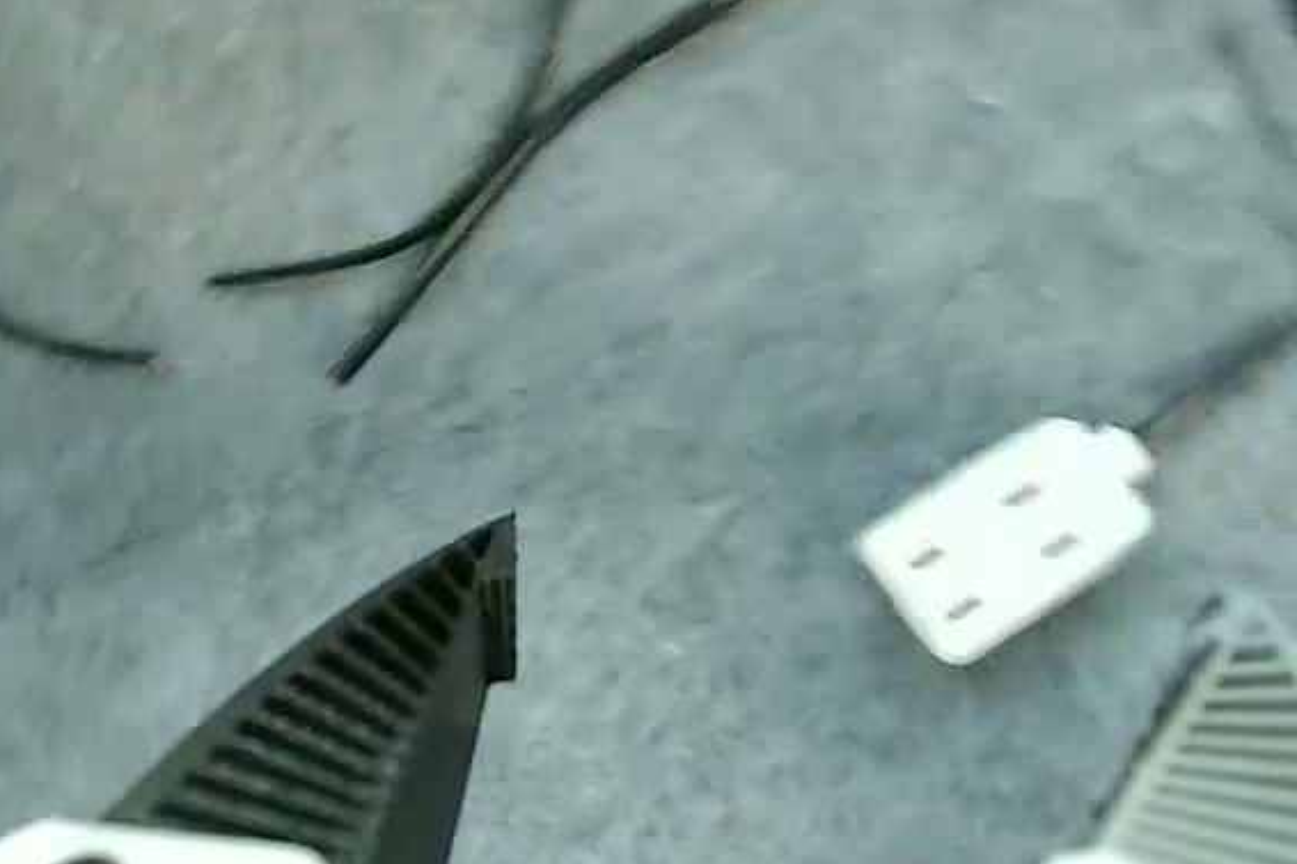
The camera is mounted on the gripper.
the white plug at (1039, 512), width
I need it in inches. 1.3 in
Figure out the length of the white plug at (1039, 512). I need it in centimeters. 5.8 cm
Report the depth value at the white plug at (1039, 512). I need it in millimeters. 199 mm
